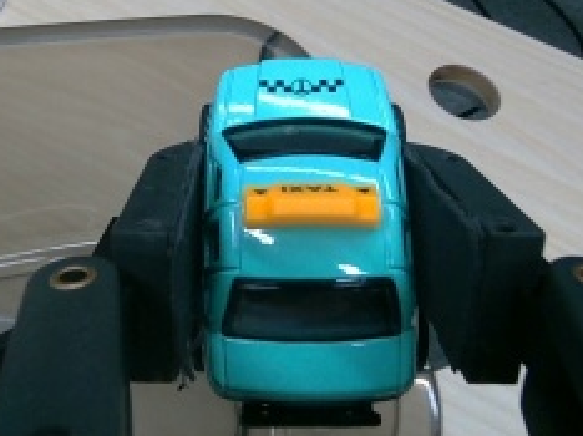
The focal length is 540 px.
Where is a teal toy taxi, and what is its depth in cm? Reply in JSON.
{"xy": [307, 262], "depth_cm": 8.3}
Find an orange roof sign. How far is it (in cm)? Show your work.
Position in the image: (310, 203)
Edge pixels: (245, 205), (379, 205)
Apparent size = 379 - 245 = 134 px
True size ~ 2.1 cm
Depth = focal length * true size / apparent size = 540 * 2.1 / 134 = 8.5 cm
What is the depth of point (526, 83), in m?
0.38
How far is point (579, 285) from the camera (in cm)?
6.5
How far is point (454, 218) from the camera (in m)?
0.08
